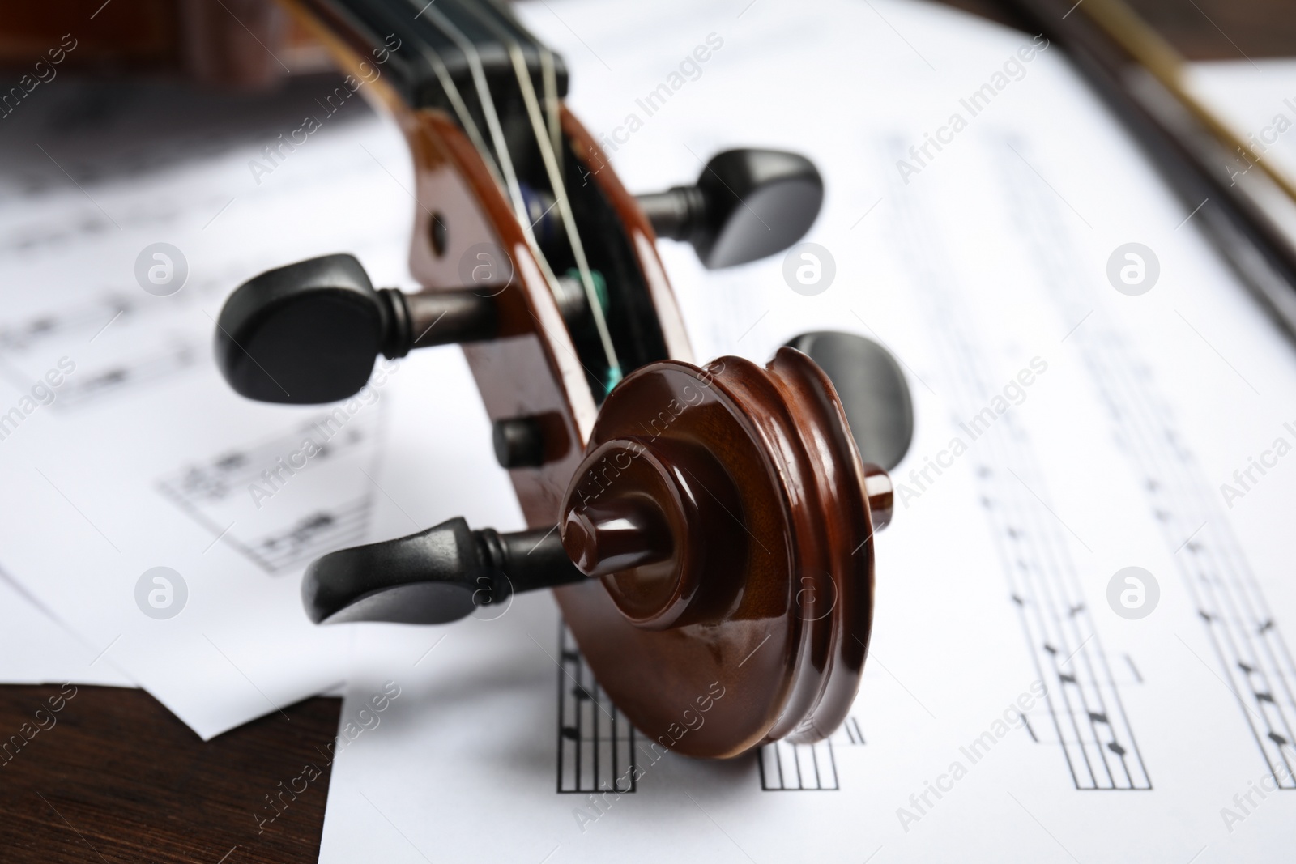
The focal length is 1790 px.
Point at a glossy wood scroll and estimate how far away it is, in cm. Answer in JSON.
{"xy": [722, 555], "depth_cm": 22.2}
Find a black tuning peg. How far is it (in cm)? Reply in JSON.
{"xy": [434, 576], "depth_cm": 23.3}
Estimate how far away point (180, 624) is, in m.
0.266
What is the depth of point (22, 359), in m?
0.318
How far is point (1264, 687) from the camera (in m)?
0.268
